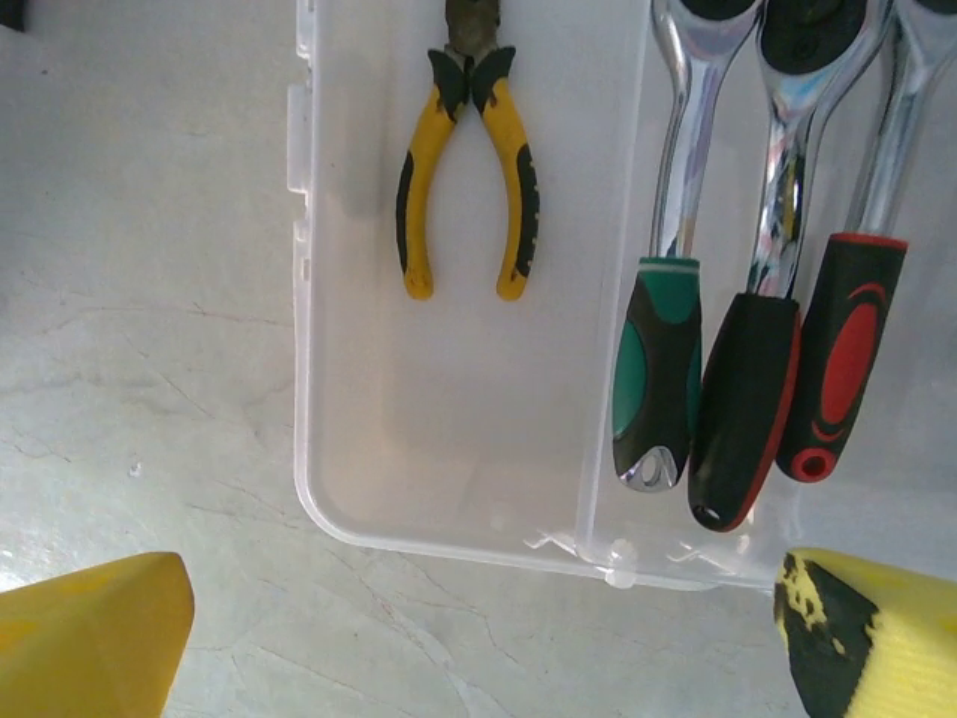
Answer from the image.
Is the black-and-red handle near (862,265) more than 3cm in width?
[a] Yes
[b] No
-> b
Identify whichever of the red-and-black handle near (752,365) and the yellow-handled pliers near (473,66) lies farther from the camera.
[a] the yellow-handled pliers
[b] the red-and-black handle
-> a
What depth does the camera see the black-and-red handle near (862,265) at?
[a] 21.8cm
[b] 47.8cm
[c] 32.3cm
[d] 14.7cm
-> d
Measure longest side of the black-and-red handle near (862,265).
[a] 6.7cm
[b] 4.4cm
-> a
